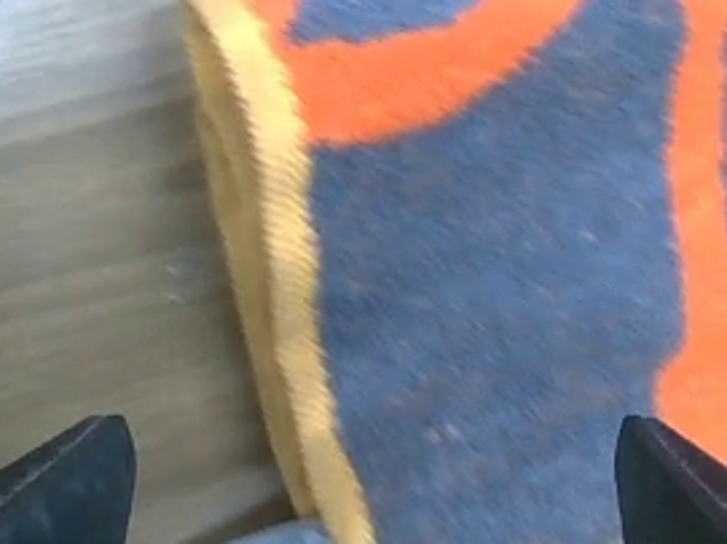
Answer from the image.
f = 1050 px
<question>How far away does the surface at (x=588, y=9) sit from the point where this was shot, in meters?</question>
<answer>0.185 m.</answer>
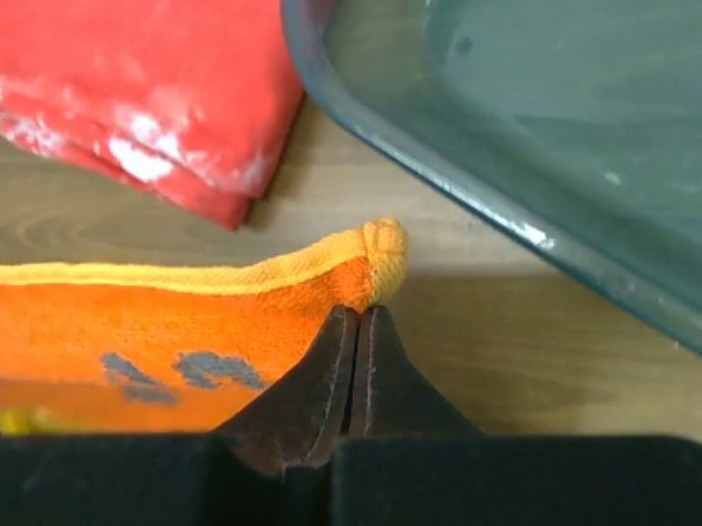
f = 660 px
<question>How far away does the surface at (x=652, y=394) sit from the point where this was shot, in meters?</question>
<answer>0.297 m.</answer>
